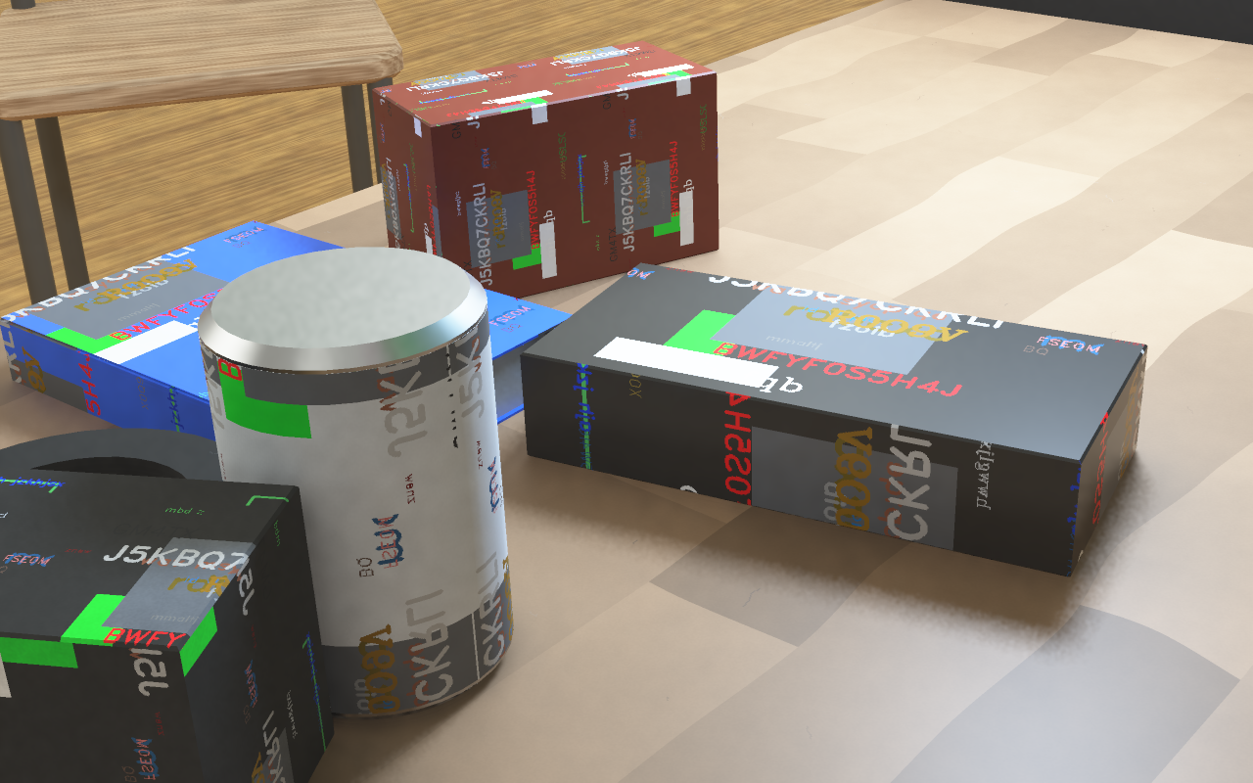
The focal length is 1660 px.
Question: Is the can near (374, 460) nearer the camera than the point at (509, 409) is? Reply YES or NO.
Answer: YES

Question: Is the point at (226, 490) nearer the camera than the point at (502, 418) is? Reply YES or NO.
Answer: YES

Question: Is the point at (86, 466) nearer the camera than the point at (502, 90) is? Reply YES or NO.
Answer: YES

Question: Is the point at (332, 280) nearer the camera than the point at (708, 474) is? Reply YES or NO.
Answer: YES

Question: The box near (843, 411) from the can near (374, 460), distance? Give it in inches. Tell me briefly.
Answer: 6.5 inches or so.

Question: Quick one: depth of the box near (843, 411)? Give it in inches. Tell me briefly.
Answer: That's 20.1 inches.

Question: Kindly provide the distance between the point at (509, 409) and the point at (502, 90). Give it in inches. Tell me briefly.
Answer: About 6.2 inches.

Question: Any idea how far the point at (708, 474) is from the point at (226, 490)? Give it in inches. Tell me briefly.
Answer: It comes to 7.3 inches.

